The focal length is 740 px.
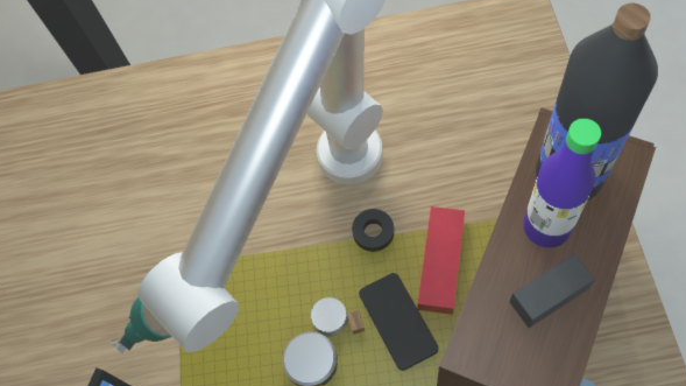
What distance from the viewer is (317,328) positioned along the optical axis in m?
1.174

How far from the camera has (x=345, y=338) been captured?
3.910ft

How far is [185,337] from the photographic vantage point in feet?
3.009

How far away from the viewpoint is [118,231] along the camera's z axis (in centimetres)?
131.5

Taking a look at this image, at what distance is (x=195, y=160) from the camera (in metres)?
1.364

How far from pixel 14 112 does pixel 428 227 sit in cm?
83.1

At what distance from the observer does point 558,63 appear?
4.536 feet

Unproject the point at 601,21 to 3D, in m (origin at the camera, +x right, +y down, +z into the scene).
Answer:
(0.871, -0.576, 2.482)

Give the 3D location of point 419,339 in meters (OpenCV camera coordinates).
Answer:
(0.123, 0.234, 1.171)

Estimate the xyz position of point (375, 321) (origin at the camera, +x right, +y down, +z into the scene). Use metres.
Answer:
(0.053, 0.207, 1.191)

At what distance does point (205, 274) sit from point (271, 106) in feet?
0.744

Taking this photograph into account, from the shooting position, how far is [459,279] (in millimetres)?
1217

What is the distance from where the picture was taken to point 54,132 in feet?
4.655

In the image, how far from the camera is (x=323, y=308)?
1187mm
